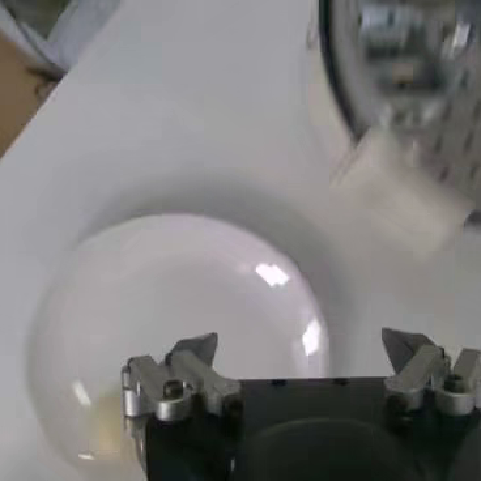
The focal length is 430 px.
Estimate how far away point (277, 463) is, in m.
0.125
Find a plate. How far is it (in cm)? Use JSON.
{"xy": [175, 277], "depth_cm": 45.7}
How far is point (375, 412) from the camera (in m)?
0.147
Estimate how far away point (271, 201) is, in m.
0.467
